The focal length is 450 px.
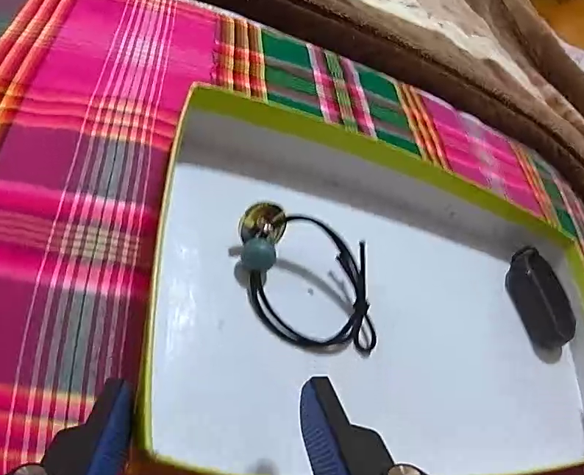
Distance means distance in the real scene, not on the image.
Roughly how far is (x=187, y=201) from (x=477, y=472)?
0.567 feet

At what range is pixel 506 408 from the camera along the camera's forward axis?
20.0 centimetres

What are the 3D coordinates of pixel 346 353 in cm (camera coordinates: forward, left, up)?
(17.2, -2.2, -4.5)

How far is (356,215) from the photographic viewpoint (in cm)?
22.2

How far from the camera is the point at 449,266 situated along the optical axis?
0.236 meters

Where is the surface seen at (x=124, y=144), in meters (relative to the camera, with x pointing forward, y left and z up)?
(0.185, 0.072, 0.042)

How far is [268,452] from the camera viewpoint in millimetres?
135

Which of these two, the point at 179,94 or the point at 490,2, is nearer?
the point at 179,94

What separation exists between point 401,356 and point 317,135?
0.104m

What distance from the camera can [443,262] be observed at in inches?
9.27

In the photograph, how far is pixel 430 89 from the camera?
18.81 inches

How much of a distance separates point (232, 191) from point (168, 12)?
0.504 ft

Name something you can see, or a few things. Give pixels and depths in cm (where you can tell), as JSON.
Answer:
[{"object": "teal bead", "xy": [258, 255], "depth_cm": 16.7}, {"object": "black fitness band", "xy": [540, 298]}]

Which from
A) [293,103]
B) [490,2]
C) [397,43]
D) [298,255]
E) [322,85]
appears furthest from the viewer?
[490,2]

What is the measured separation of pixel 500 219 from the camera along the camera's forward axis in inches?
10.19

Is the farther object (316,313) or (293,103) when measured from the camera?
(293,103)

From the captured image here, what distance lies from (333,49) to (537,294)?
31.3 cm

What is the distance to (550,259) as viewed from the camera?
28.7cm
